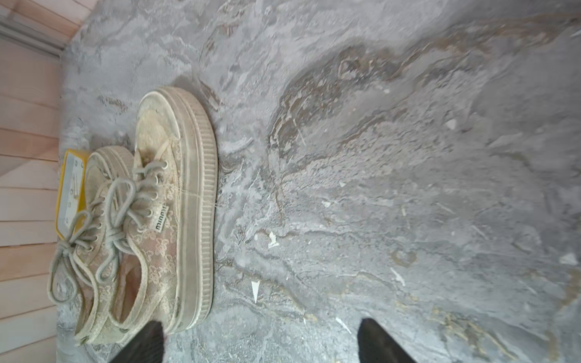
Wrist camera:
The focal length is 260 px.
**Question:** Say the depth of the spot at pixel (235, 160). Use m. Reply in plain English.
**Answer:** About 0.266 metres from the camera.

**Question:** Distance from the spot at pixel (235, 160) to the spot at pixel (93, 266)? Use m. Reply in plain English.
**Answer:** Estimated: 0.200 metres.

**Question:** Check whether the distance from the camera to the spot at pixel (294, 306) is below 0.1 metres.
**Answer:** No

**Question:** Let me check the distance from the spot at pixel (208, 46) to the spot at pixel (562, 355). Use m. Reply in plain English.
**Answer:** Around 0.365 metres, point to point.

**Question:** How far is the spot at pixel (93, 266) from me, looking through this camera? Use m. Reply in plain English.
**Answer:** Roughly 0.266 metres from the viewpoint.

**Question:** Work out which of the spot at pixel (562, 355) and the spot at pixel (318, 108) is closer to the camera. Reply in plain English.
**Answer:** It's the spot at pixel (562, 355).

